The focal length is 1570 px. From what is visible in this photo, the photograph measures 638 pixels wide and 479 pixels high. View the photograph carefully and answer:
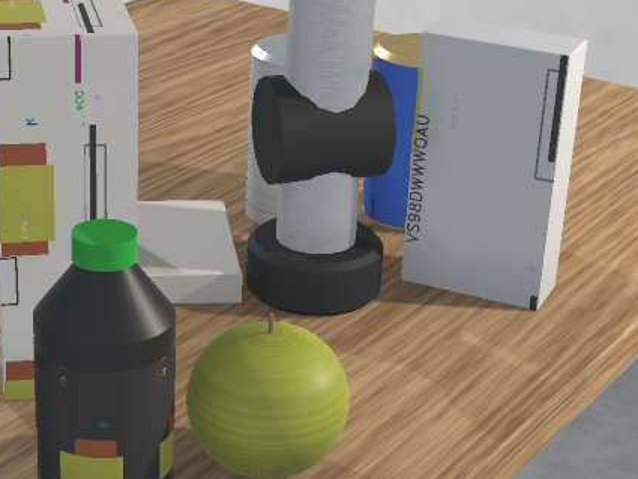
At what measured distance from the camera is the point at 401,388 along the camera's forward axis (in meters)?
0.87

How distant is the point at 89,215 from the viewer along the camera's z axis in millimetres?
796

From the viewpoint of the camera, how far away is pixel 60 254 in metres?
0.80

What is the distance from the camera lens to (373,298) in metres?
0.96

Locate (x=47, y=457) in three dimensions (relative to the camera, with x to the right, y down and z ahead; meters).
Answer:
(-0.128, 0.102, 0.729)

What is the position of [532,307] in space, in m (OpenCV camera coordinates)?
(0.130, 0.041, 0.964)

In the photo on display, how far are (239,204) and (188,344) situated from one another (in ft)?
0.70

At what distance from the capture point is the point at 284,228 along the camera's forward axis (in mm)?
944

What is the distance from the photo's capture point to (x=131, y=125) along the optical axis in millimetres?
782

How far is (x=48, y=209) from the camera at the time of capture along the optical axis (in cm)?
78.9

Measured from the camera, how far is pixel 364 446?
80.7 centimetres

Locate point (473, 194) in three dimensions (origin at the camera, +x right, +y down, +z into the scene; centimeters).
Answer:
(9.3, -2.7, 95.3)

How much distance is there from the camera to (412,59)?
1.02 meters
